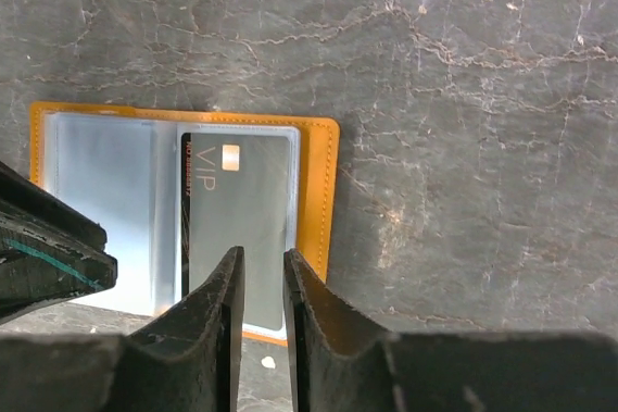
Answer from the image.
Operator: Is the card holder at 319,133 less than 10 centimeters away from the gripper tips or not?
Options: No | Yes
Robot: Yes
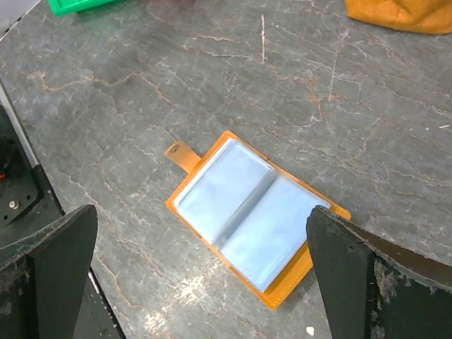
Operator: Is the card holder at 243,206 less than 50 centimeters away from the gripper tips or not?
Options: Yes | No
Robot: Yes
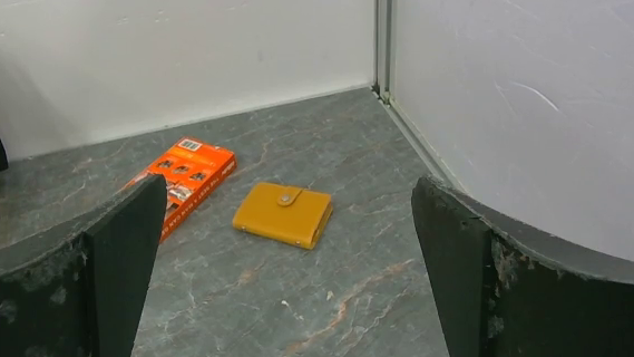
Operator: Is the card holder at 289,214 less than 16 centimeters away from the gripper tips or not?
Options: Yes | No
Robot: No
